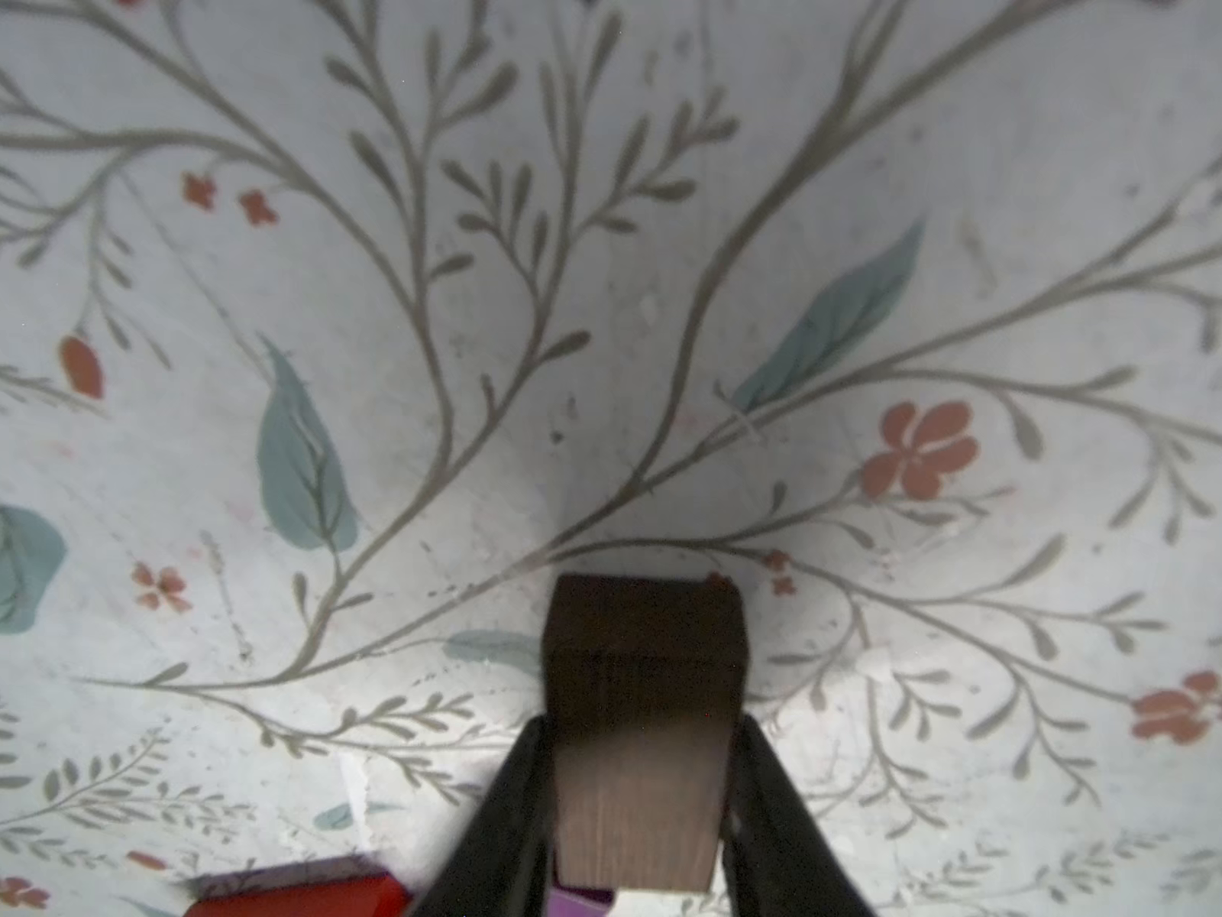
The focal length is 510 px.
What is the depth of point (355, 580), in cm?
8.6
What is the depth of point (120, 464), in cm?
7.8
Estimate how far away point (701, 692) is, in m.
0.074
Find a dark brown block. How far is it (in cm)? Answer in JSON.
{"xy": [646, 654], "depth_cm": 7.3}
